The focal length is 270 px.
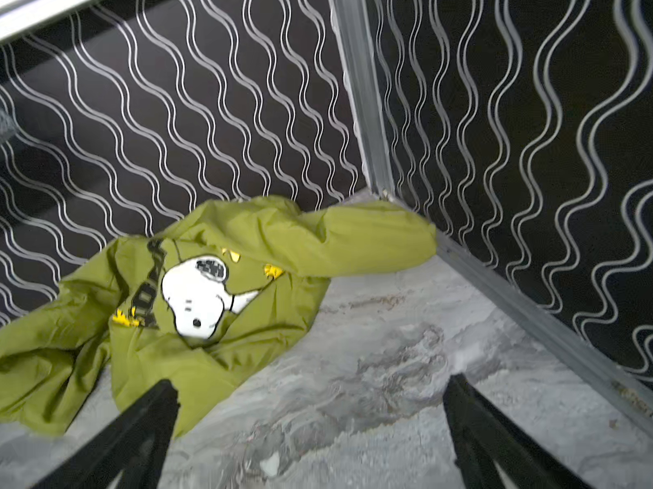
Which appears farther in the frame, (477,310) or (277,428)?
(477,310)

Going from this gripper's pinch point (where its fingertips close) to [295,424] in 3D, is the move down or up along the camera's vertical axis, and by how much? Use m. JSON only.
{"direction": "down", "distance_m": 0.134}

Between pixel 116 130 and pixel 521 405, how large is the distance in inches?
22.31

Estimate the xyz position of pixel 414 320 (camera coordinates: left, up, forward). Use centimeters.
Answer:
(-10.5, -8.6, 34.1)

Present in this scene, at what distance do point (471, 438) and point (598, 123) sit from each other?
0.761 ft

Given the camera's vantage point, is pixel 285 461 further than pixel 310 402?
No

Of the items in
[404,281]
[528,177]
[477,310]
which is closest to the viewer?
[528,177]

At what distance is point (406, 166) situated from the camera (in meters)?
0.49

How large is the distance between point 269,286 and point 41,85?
0.37 metres

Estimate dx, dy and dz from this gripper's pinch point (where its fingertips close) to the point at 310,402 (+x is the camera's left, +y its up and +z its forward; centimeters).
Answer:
(1.2, -11.7, 21.5)

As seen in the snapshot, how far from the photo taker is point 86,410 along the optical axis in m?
0.39

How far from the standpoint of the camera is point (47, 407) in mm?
352

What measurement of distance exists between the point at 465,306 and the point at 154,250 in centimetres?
38.5

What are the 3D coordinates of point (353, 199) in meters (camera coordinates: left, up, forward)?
(-0.053, 0.087, 0.562)

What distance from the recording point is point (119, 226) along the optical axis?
43.6 cm

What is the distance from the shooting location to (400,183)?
0.54 meters

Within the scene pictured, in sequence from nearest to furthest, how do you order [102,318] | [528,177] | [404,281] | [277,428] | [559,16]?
1. [559,16]
2. [528,177]
3. [277,428]
4. [404,281]
5. [102,318]

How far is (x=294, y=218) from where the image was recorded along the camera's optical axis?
37.8cm

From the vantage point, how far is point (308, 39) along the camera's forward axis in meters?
0.41

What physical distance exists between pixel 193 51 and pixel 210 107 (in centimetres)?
6.8

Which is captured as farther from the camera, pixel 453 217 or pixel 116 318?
pixel 453 217

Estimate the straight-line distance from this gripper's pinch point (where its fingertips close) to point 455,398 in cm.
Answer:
4.8

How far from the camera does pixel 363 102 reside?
0.46 meters

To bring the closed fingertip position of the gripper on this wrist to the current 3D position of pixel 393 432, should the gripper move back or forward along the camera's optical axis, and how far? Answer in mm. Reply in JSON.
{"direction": "forward", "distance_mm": 176}

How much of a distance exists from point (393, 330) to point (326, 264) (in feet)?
0.36

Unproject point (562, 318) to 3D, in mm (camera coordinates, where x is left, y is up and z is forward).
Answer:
(-268, -79, 330)

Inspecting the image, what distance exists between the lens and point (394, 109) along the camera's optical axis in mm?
442
